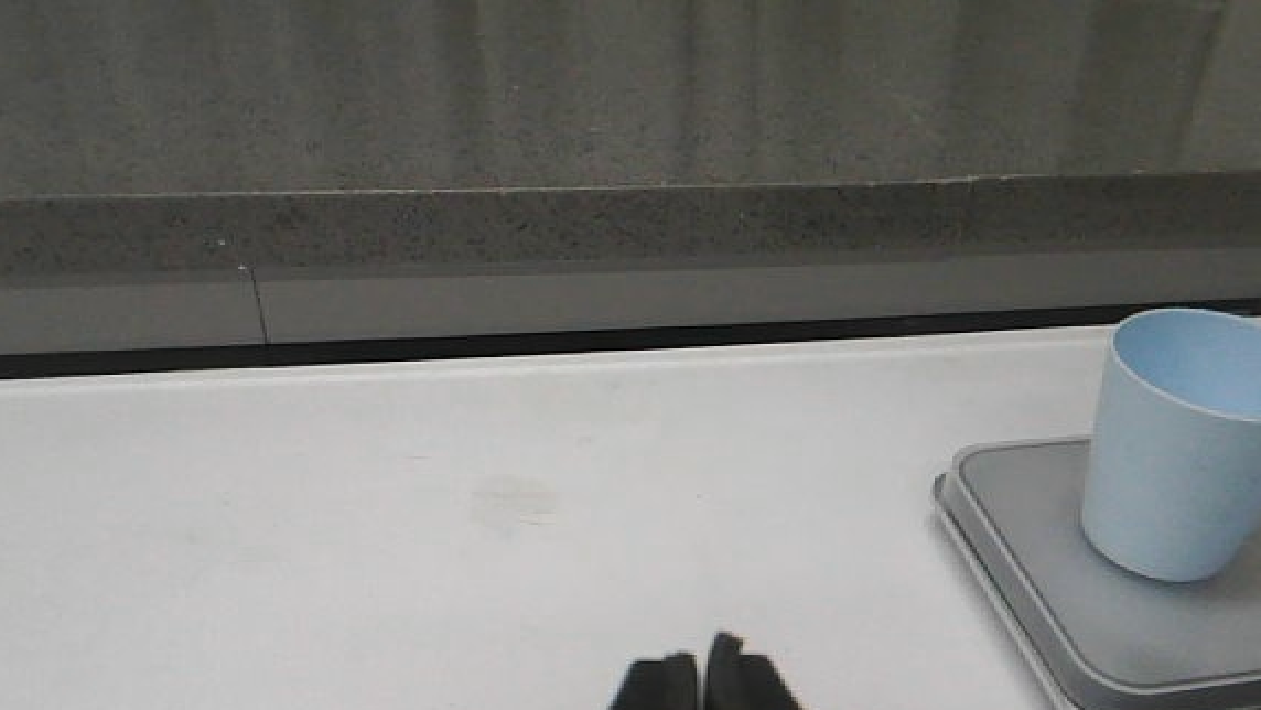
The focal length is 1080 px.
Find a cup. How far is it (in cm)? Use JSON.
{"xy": [1200, 450], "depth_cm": 36.7}
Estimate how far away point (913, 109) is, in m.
0.658
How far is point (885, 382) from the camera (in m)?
0.592
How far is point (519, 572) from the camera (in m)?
0.456
